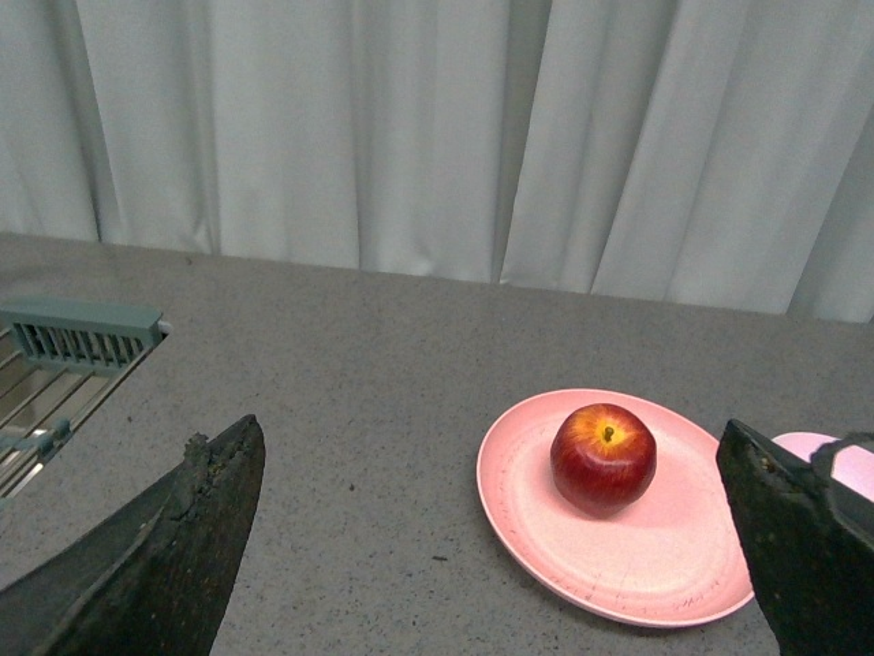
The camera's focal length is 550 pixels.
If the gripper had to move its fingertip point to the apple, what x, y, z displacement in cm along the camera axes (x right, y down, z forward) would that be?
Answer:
(11.1, 6.8, 29.5)
